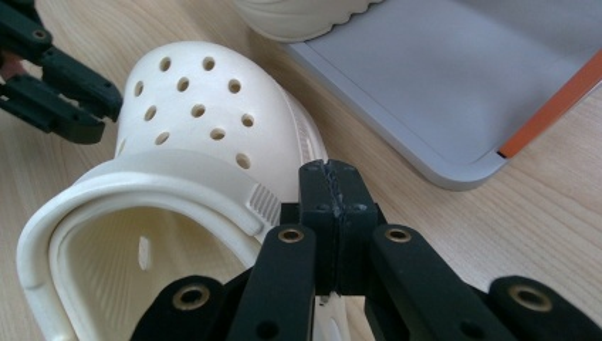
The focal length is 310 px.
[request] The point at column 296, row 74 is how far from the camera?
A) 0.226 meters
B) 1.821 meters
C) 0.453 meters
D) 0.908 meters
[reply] A
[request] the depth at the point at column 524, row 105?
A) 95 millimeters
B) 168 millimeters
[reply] B
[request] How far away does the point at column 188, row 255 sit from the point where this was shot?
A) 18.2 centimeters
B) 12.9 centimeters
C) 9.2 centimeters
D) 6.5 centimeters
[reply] A
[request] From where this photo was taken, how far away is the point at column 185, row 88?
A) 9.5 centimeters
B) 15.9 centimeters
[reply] B
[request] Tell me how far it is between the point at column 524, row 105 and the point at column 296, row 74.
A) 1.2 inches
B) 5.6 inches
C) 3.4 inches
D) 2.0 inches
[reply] B
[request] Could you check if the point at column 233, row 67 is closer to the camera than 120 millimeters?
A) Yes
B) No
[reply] B
